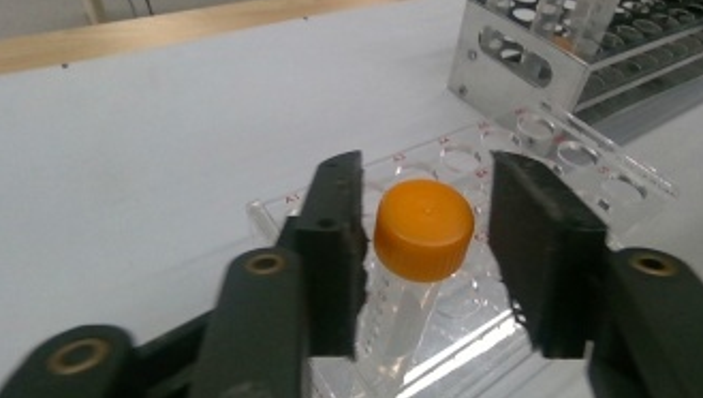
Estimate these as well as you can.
Taking depth into account, pixel (52, 302) and pixel (577, 326) are 22.1 cm apart.
Pixel (112, 123) sits 30.5 cm from the camera.
From the viewpoint of this photo, pixel (462, 384) is 19.6 cm away.
The distance from pixel (330, 129) to pixel (595, 33) is 18.3 cm.
Pixel (52, 302) lies at roughly 21.5 cm from the camera.
Seen from the camera, pixel (577, 326) lies at a depth of 7.4 cm.
The estimated depth of pixel (60, 294) from the camera is 21.8 cm.
